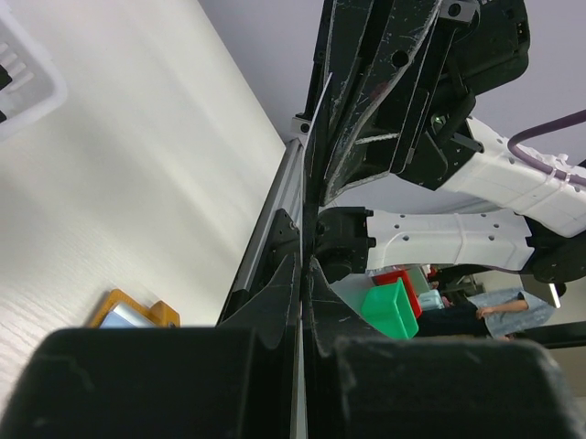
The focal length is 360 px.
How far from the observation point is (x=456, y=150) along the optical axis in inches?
12.05

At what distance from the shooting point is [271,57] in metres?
0.641

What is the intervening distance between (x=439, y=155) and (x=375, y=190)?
507 mm

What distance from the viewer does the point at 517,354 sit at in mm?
32

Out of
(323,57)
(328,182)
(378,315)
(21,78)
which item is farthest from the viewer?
(378,315)

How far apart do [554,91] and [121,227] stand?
0.699m

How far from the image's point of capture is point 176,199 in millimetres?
393

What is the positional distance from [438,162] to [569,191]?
15.9 centimetres

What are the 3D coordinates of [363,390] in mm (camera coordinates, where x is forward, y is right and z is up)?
(30, 6, -15)

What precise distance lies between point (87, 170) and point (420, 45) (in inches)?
11.09

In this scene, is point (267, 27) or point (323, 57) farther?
point (267, 27)

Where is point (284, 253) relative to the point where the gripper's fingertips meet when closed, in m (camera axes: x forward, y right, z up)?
(0.361, -0.020, -0.029)

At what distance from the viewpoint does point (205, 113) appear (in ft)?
1.593

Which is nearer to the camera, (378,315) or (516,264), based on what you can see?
(516,264)

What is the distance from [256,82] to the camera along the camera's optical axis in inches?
26.58

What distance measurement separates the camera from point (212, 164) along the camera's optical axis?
472mm

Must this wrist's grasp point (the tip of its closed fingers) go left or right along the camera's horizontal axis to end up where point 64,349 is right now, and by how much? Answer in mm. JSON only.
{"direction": "left", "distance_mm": 22}

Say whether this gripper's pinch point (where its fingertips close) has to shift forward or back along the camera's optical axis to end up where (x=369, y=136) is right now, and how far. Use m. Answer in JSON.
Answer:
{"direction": "forward", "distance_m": 0.035}

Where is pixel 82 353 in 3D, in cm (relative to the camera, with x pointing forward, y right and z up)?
(3.2, -2.0, -1.2)

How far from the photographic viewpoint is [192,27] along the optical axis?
515mm

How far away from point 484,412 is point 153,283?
0.347 m

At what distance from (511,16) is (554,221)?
23.7 centimetres

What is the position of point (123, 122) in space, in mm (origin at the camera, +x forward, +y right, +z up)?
(357, -176, 99)

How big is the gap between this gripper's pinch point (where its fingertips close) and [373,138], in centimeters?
8.3

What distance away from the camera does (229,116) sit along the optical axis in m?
0.539

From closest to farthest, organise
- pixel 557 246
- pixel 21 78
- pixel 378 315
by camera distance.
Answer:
pixel 21 78 → pixel 557 246 → pixel 378 315

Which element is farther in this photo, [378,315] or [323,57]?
[378,315]
